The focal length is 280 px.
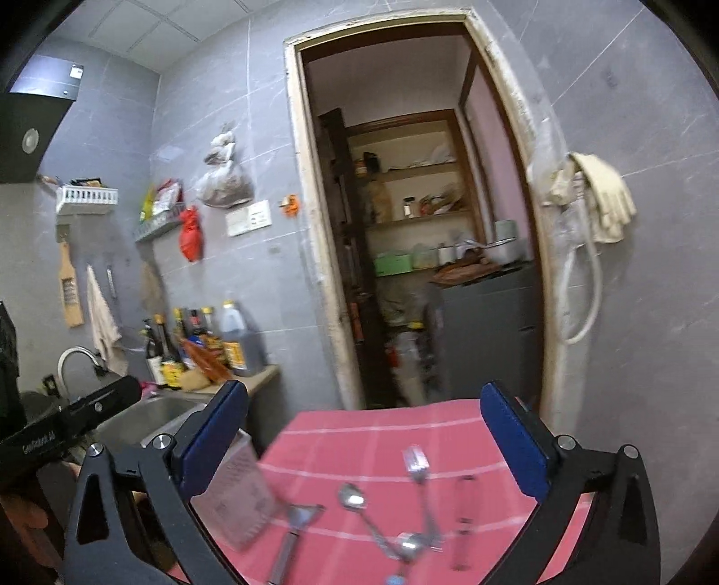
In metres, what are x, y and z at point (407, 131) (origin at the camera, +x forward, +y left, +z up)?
(1.859, -0.369, 1.356)

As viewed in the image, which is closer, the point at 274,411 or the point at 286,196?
the point at 286,196

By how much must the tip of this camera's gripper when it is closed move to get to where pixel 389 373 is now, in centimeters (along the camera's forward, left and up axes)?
(160.5, -18.4, -40.8)

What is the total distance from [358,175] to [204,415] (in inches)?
82.90

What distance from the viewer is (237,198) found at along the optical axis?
30.75 inches

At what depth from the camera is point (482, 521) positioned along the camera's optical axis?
8.60 inches

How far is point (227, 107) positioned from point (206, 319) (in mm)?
826

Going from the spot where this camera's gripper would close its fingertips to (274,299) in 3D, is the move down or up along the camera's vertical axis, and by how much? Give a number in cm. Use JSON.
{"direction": "up", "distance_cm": 5.1}

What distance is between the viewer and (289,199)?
30.75 inches

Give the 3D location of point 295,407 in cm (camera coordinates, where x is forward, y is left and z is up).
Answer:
(93.3, 23.9, -37.4)

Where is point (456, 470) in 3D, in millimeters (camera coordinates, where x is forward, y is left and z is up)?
(321, -134, -234)

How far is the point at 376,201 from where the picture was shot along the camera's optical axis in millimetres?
1991

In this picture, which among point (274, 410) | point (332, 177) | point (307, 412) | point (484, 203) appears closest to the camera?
point (307, 412)

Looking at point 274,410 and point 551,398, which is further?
point 274,410

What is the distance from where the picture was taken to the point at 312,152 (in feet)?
2.577

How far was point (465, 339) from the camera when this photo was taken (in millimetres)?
1149

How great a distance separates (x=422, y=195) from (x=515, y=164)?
1.297m

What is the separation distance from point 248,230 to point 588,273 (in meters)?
1.086

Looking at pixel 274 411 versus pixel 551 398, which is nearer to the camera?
pixel 551 398

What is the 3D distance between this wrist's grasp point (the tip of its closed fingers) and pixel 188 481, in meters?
0.090

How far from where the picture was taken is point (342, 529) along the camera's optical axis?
0.261 m

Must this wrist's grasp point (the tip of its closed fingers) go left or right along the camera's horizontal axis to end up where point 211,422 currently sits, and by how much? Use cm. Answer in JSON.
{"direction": "left", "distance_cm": 5.2}

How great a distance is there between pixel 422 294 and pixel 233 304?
4.791ft

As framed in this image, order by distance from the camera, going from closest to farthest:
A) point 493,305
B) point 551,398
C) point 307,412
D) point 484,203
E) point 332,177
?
point 307,412 → point 551,398 → point 493,305 → point 332,177 → point 484,203

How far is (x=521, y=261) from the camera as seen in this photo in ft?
3.818

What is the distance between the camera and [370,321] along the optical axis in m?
1.628

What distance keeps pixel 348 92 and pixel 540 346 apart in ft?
7.199
